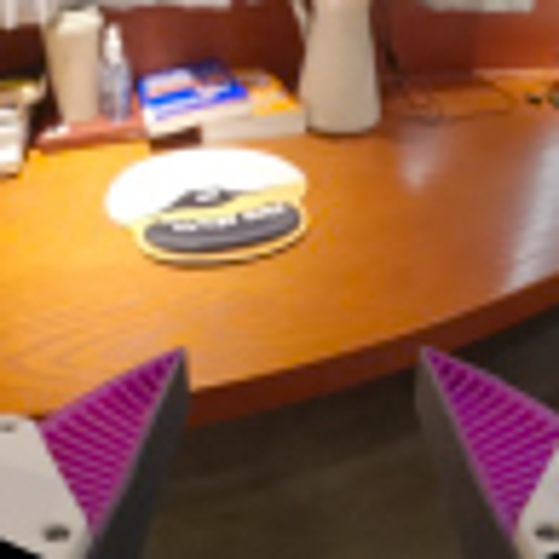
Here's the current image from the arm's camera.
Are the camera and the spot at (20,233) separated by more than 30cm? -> yep
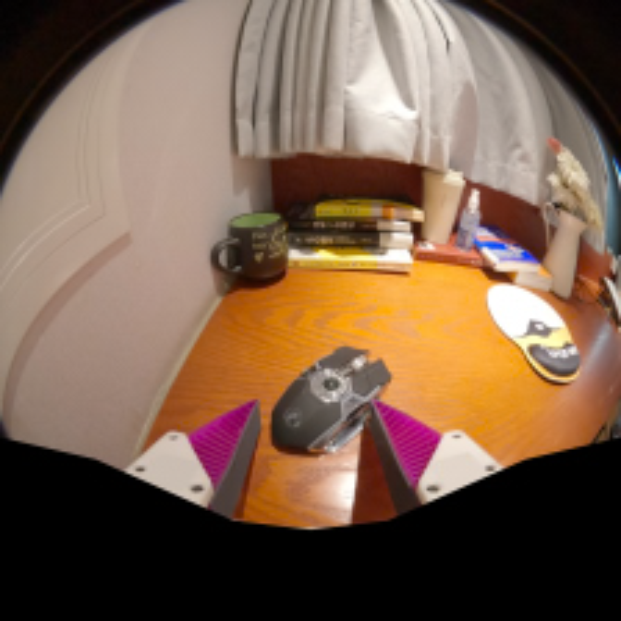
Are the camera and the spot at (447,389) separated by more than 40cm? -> nope
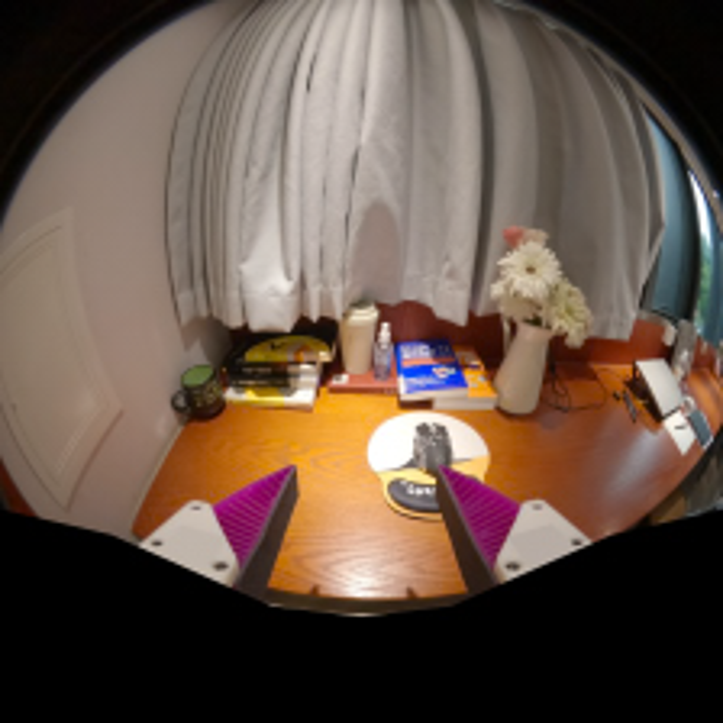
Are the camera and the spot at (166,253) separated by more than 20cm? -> yep
